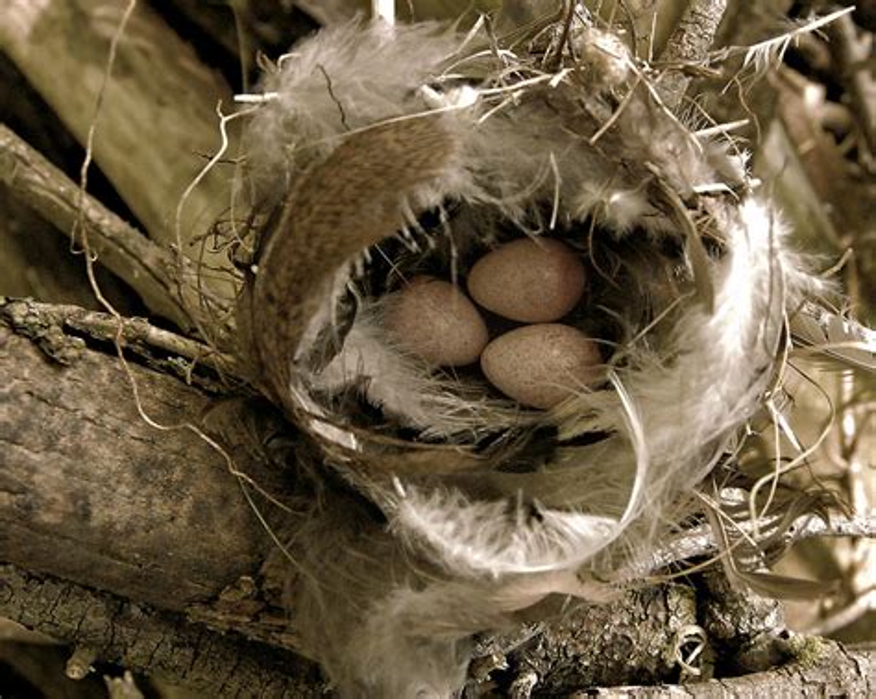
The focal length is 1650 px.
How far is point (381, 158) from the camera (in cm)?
20.9
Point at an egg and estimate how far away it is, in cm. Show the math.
Location: (542, 363)
Edge pixels: (481, 367), (601, 361)
Apparent span = √((601 - 481)² + (367 - 361)²) = 120 px
Actual span ≈ 1.7 cm
Depth = focal length × actual span / apparent span = 1650 × 1.7 / 120 = 23.4 cm
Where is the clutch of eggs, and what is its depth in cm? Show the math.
Location: (509, 296)
Edge pixels: (385, 304), (596, 344)
Apparent span = √((596 - 385)² + (344 - 304)²) = 215 px
Actual span ≈ 3.0 cm
Depth = focal length × actual span / apparent span = 1650 × 3.0 / 215 = 23.0 cm
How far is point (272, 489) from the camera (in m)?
0.238
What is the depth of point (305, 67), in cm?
22.3
